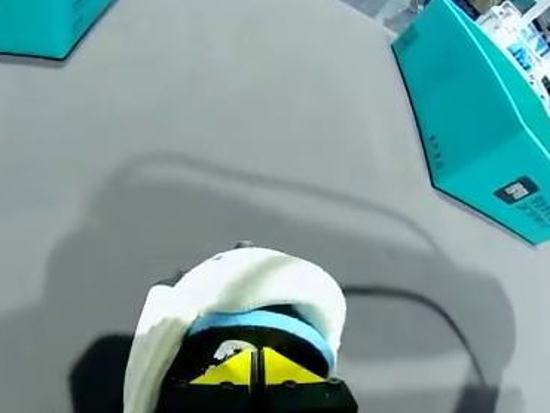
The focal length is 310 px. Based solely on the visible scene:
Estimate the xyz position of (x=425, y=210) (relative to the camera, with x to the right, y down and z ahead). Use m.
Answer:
(0.167, 0.001, 0.322)

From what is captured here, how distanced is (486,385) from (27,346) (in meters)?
0.447

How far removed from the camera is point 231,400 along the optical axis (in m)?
0.068

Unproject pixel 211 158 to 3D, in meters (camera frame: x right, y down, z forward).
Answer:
(-0.048, -0.037, 0.235)

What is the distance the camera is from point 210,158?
0.235 m

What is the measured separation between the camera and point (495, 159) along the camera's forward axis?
0.280 metres

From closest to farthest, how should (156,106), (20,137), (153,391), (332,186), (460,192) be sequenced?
(153,391) < (20,137) < (156,106) < (332,186) < (460,192)

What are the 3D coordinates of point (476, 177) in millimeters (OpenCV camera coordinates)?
(235, -39, 315)

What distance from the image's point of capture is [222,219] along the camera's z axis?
218mm

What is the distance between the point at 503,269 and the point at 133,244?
18.27 inches

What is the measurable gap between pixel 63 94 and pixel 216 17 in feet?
0.652

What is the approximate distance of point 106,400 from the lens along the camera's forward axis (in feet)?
0.453

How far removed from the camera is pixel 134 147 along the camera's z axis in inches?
8.36

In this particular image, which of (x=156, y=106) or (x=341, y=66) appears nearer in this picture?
(x=156, y=106)

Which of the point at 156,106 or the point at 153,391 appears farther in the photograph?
the point at 156,106

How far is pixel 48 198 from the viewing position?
0.561 ft

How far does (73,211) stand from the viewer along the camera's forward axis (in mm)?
176

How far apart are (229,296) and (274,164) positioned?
16.5 cm

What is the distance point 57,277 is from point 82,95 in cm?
14.6

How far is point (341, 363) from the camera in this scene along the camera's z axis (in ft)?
0.687

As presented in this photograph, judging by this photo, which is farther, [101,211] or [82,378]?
[101,211]

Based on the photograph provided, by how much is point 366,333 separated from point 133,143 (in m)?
0.231

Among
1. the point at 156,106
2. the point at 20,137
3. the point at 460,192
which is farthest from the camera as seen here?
the point at 460,192
